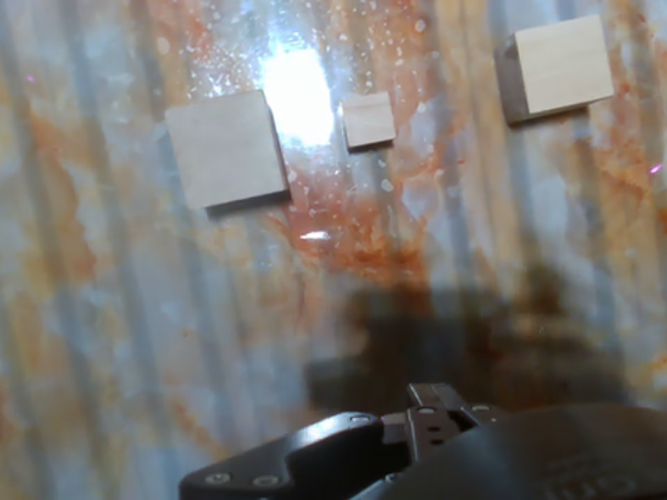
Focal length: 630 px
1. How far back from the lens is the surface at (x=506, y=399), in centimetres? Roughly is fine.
44 cm.
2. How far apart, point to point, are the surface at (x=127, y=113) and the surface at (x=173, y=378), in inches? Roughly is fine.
7 in.
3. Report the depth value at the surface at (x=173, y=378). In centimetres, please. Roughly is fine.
43 cm.
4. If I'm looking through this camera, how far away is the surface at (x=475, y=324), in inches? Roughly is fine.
17 in.
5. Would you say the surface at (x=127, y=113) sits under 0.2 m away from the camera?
No.
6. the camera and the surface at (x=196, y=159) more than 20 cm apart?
Yes.
